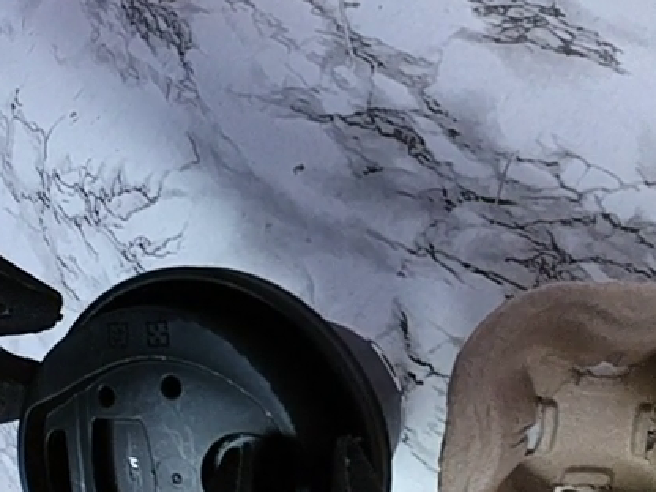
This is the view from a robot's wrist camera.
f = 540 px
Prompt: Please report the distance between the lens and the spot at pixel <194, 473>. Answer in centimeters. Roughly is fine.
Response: Depth: 10 centimeters.

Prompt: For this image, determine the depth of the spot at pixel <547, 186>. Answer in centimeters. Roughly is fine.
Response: Looks like 20 centimeters.

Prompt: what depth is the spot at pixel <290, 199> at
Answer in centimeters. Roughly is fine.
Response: The spot at pixel <290, 199> sits about 23 centimeters away.

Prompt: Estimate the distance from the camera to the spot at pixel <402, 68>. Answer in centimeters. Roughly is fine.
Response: Approximately 22 centimeters.

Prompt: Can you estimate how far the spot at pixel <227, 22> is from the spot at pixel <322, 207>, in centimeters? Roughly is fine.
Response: roughly 11 centimeters

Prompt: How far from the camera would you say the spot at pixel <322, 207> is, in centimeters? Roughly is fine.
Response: 23 centimeters from the camera.

